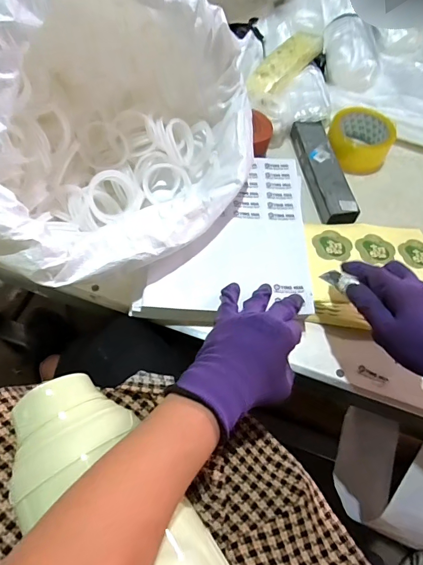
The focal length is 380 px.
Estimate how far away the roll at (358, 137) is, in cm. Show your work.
Endpoints: (361, 106), (361, 175)
Actual size ≈ 11.4 cm
Apparent size = 175 − 106 = 69 px
Depth = focal length × actual size ÷ apparent size = 380 × 11.4 ÷ 69 = 62.8 cm
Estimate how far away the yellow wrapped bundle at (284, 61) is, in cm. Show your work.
Endpoints: (251, 98), (315, 35)
Actual size ≈ 15.8 cm
Apparent size = √((315 − 251)² + (98 − 35)²) = 90 px
Depth = focal length × actual size ÷ apparent size = 380 × 15.8 ÷ 90 = 66.7 cm
